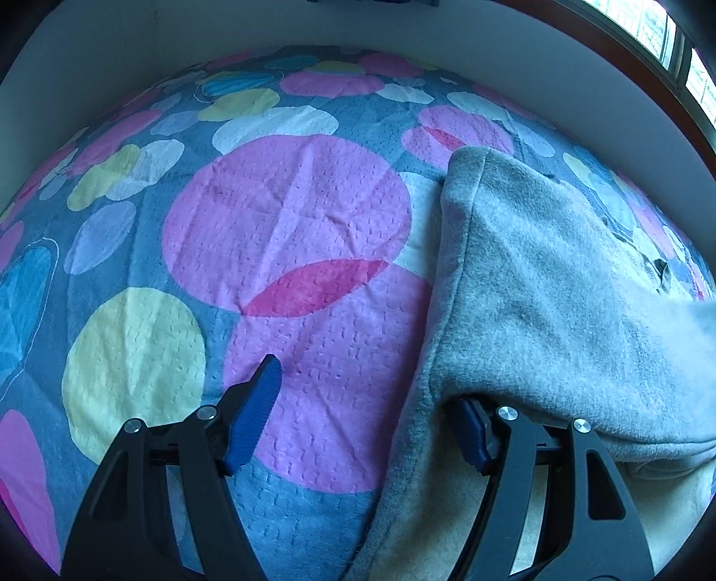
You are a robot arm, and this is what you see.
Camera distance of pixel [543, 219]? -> 141 mm.
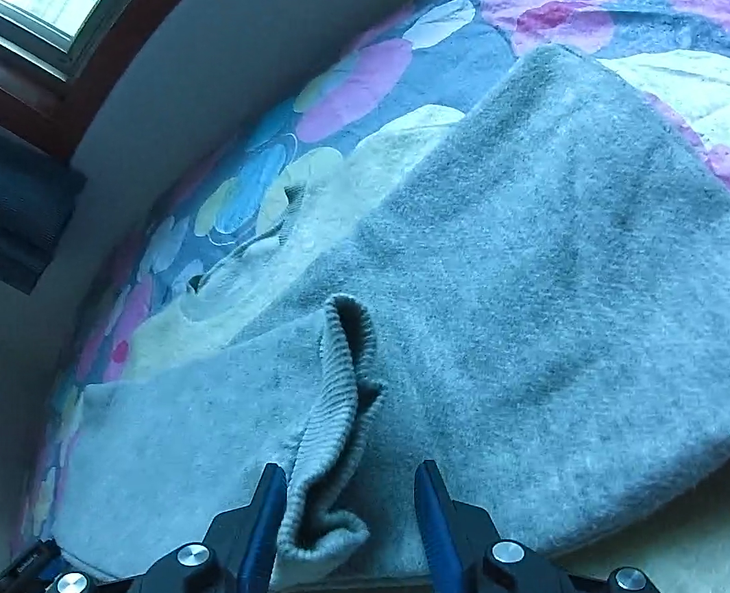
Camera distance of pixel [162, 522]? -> 184 mm.
